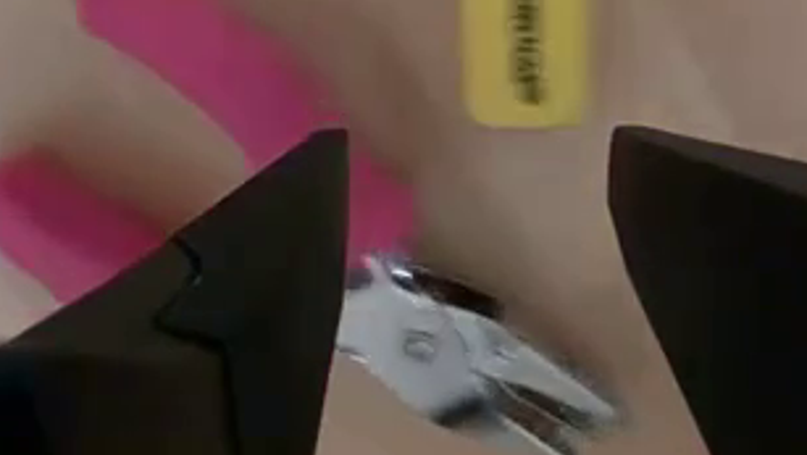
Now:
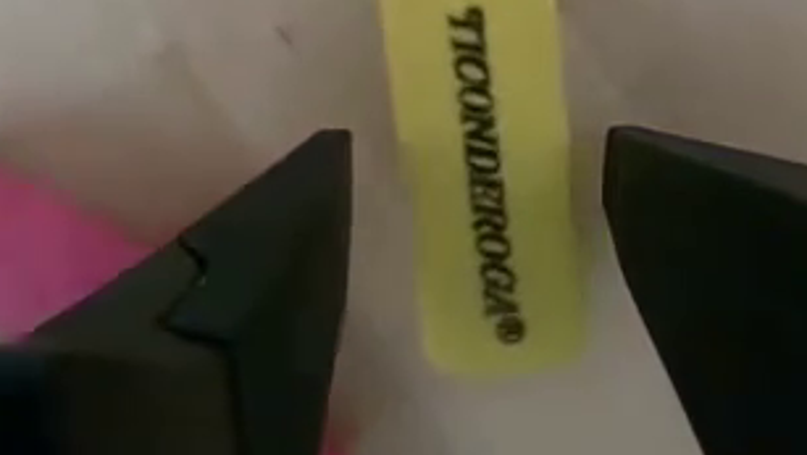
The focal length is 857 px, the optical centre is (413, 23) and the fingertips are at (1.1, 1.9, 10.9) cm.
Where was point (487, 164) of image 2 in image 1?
out of view
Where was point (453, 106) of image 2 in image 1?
out of view
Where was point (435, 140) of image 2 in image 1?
out of view
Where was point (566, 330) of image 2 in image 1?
[580, 96]
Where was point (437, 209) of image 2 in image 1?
[485, 6]
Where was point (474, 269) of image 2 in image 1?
[511, 50]
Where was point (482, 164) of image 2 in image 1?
out of view
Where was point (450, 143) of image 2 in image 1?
out of view
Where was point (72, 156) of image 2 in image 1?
out of view
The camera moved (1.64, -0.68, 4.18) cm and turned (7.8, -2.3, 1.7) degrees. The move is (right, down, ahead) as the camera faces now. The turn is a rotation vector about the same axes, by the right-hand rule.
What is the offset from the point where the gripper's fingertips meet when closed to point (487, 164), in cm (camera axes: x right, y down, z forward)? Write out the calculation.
Match in image 1: out of view, so can't triangulate
Depth: about 10.2 cm
Right of the camera = (x - centre x) * depth / focal length = (487 - 413) * 10.2 / 857 = 0.9 cm
Down from the camera = (y - centre y) * depth / focal length = (164 - 23) * 10.2 / 857 = 1.7 cm
Offset = (right, down, depth) - fingertips = (0.9, 1.7, 10.2) - (1.1, 1.9, 10.9) = (-0.2, -0.2, -0.7) cm
Between the fingers? yes
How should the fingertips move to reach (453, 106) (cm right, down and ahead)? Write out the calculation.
Match in image 1: out of view, so can't triangulate
Depth: about 10.1 cm
Right of the camera = (x - centre x) * depth / focal length = (453 - 413) * 10.1 / 857 = 0.5 cm
Down from the camera = (y - centre y) * depth / focal length = (106 - 23) * 10.1 / 857 = 1.0 cm
Offset = (right, down, depth) - fingertips = (0.5, 1.0, 10.1) - (1.1, 1.9, 10.9) = (-0.6, -0.9, -0.8) cm
Between the fingers? maybe
